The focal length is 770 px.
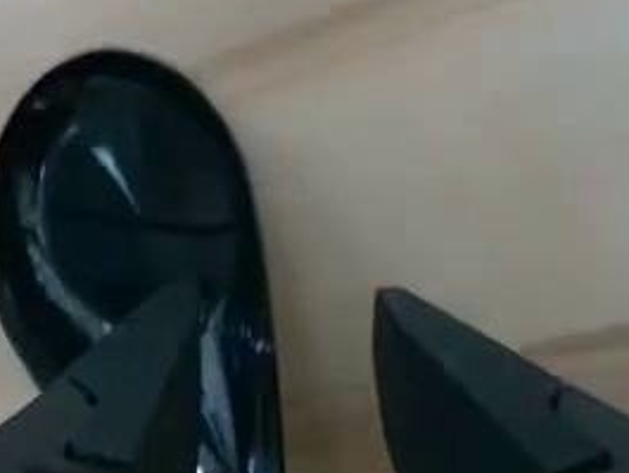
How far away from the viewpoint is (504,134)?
113 millimetres

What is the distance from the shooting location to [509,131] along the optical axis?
0.113m

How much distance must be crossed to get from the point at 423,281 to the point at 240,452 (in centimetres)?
3.7

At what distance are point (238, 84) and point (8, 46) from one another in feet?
0.158

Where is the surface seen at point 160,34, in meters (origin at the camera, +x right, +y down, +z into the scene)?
(-0.027, -0.035, 0.128)

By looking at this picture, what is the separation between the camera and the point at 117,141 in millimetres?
123

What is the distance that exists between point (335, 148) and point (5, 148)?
58 millimetres

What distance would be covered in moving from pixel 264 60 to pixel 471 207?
40 mm

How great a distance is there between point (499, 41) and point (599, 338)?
1.71 inches

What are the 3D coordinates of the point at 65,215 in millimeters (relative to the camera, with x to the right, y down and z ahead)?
(-42, -4, 125)

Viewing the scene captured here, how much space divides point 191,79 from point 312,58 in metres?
0.021

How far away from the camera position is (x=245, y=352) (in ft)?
0.382

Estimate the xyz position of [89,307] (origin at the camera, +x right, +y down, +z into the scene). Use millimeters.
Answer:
(-37, 12, 124)

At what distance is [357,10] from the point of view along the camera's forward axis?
0.118m

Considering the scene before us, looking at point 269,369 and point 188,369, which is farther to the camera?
point 269,369

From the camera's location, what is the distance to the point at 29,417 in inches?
2.58

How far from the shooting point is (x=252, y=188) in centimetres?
12.3

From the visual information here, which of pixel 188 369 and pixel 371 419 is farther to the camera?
pixel 371 419

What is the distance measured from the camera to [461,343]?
8.8 centimetres

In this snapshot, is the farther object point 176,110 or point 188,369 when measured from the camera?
point 176,110

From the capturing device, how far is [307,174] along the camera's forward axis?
0.121 m
